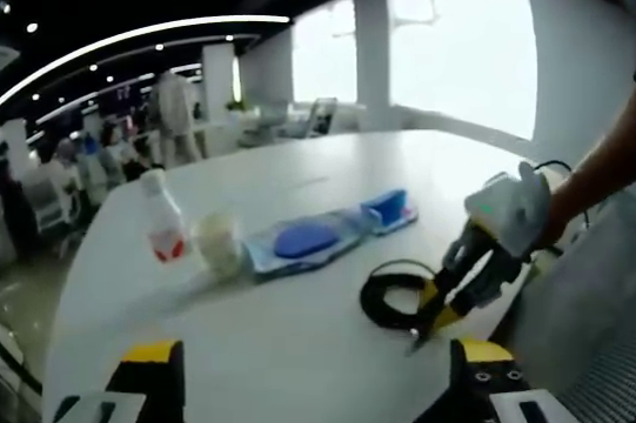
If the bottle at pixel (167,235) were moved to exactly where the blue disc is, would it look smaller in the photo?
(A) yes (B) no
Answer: (A) yes
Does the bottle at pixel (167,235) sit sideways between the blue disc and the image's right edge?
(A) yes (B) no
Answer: (B) no
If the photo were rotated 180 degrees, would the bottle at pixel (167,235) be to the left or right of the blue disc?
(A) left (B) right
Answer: (B) right
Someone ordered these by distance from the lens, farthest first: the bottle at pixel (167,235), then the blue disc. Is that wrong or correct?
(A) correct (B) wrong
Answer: (B) wrong
